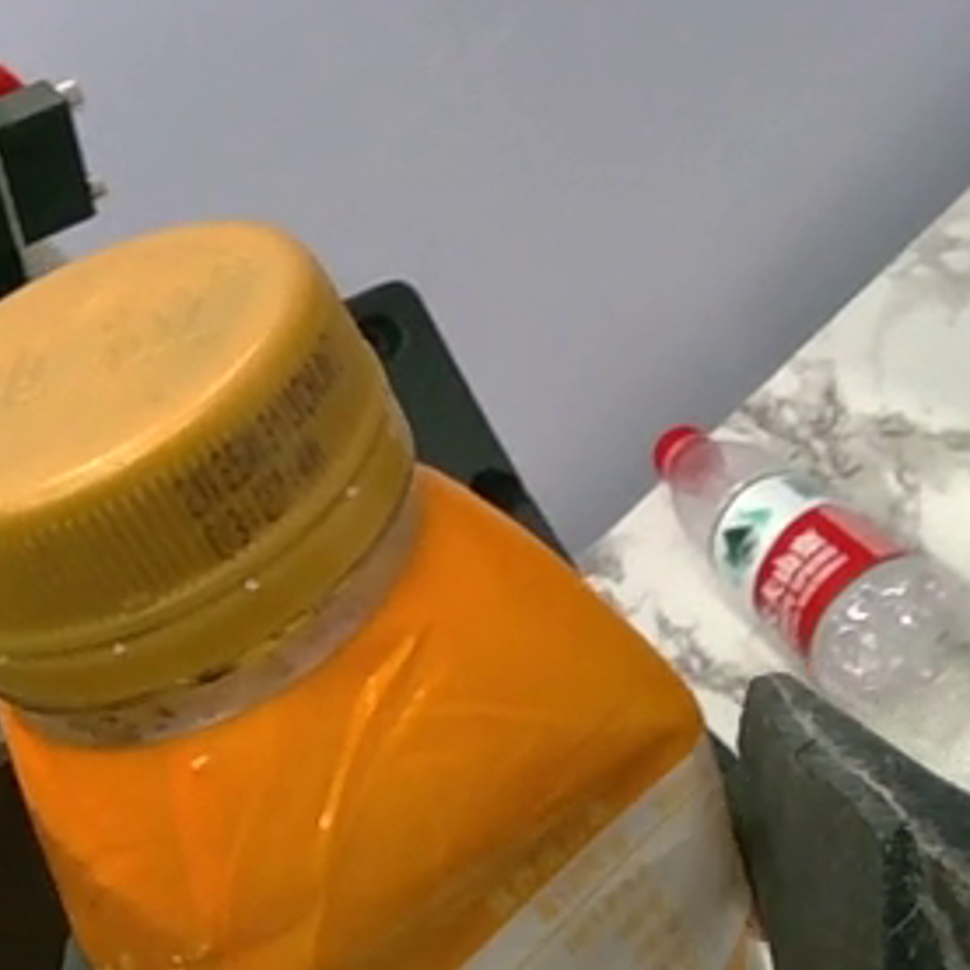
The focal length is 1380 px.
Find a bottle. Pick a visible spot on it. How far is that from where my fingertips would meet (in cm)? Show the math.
Where the fingertips would meet: pixel (426, 712), depth ≈ 14.9 cm
Bottle: pixel (379, 803), depth ≈ 9.9 cm
Ahead = object depth - fingertip depth = 9.9 - 14.9 = -5.0 cm
Right of the fingertips ≈ -0.1 cm
Down from the fingertips ≈ 0.0 cm
Total distance = √(ahead² + right² + down²) = √((-5.0)² + (-0.1)² + 0.0²) = 5.0 cm
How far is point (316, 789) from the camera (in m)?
0.098
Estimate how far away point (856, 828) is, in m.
0.104
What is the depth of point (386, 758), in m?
0.099
